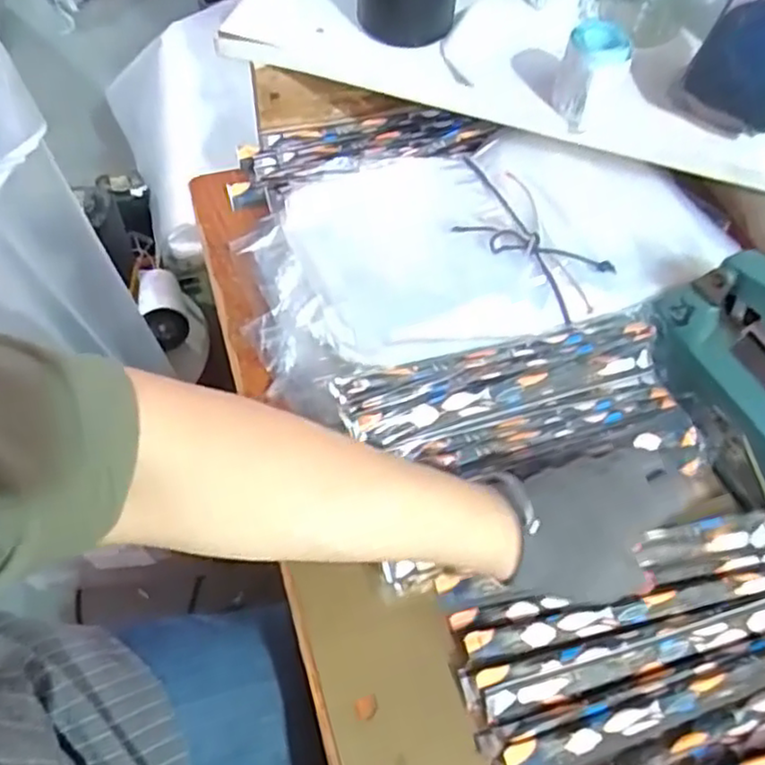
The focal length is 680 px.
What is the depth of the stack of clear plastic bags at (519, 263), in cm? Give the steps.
Edges: (268, 396), (707, 215)
Real size ≈ 38.9 cm
Size in pixels = √((707 - 268)² + (396 - 215)²) = 475 px
Distance = focal length × real size / size in pixels = 680 × 38.9 / 475 = 55.7 cm
